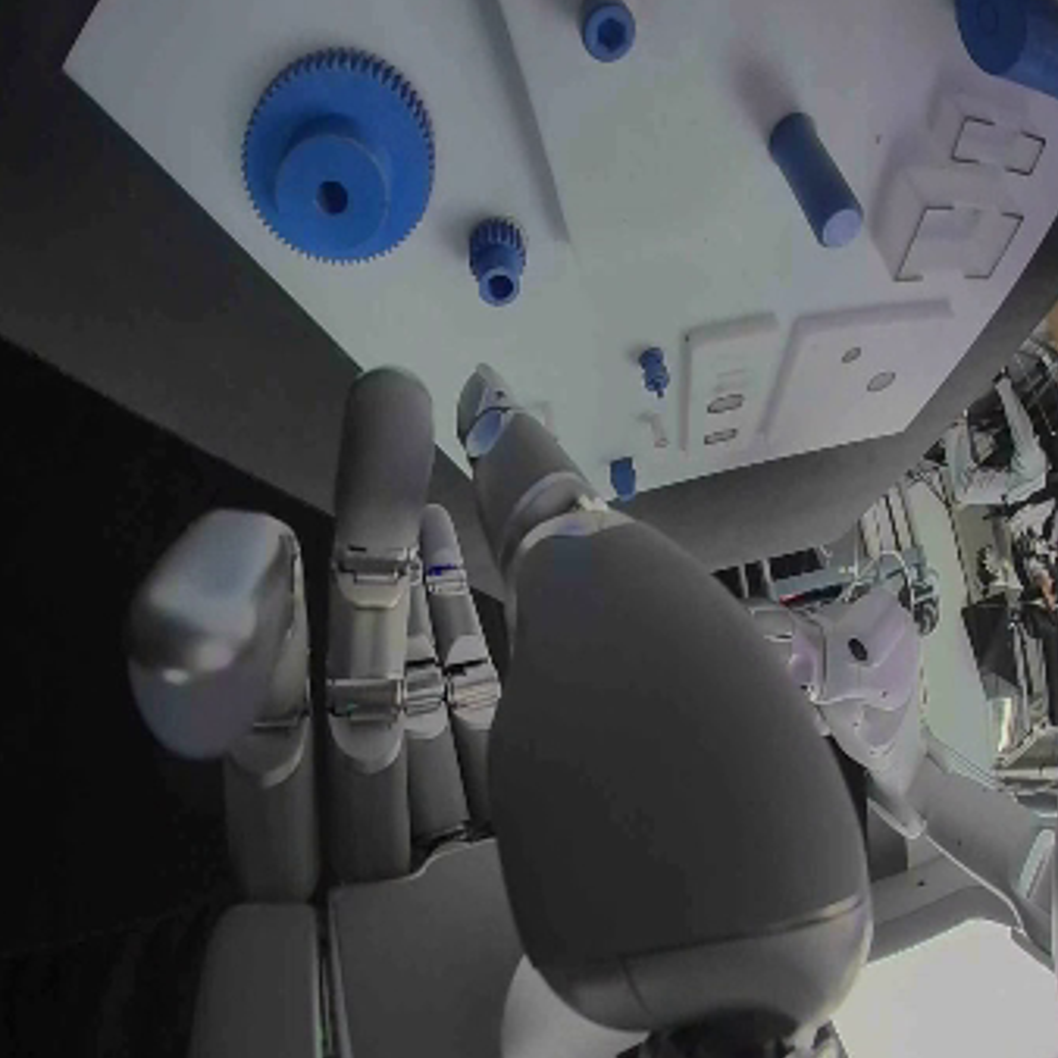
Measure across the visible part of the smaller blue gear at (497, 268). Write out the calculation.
Real size ≈ 2.6 cm
Opposite edges: (497, 220), (497, 305)
Size in pixels = 305 - 220 = 85 px
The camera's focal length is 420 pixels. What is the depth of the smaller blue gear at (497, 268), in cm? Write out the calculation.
Depth = focal length · real size / size in pixels = 420 · 2.6 / 85 = 12.8 cm
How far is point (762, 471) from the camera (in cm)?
36.5
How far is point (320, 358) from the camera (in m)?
0.18
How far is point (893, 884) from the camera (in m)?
2.15
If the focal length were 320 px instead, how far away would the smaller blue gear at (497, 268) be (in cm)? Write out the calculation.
Depth = focal length · real size / size in pixels = 320 · 2.6 / 85 = 9.8 cm
